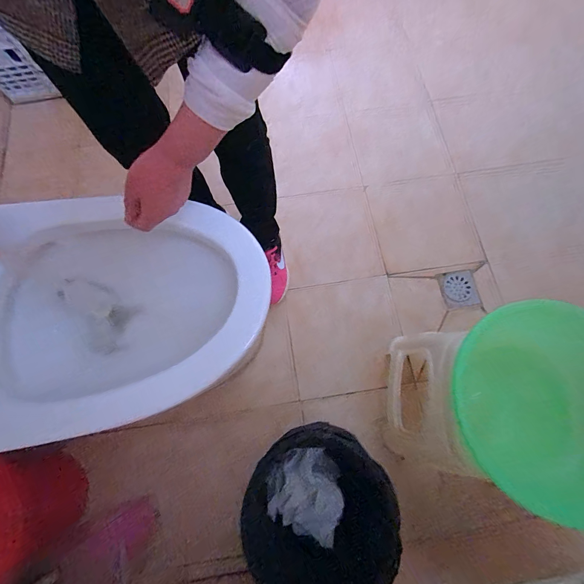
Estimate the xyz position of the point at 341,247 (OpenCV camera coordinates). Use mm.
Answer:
(149, -135, 901)

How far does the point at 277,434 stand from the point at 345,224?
62.0 centimetres

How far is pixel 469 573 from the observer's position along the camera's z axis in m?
0.562

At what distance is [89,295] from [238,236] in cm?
32.6

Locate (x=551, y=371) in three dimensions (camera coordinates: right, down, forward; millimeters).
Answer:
(443, 136, 513)

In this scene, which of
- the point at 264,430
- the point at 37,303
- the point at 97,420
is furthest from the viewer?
the point at 264,430

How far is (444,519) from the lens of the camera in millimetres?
618

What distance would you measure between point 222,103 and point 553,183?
113.4 cm

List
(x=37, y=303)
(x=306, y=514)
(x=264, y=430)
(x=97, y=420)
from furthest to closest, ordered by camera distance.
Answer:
(x=264, y=430) > (x=306, y=514) > (x=37, y=303) > (x=97, y=420)

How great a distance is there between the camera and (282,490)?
1.979 feet

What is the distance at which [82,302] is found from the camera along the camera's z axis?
0.560 meters

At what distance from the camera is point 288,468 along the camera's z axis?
605 millimetres

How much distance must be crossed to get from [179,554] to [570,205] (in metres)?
1.407

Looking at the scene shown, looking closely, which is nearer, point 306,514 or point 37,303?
point 37,303

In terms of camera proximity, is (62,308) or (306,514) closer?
(62,308)

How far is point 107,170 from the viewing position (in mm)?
1011

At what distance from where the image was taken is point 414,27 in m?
1.226

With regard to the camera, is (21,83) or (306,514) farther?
(21,83)

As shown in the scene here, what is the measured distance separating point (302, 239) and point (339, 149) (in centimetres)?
33.5

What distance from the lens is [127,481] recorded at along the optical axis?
711 millimetres

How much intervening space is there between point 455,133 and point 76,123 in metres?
1.436

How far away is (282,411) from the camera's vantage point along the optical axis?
2.473 feet

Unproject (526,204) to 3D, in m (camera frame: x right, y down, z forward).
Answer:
(0.818, -0.306, 1.050)
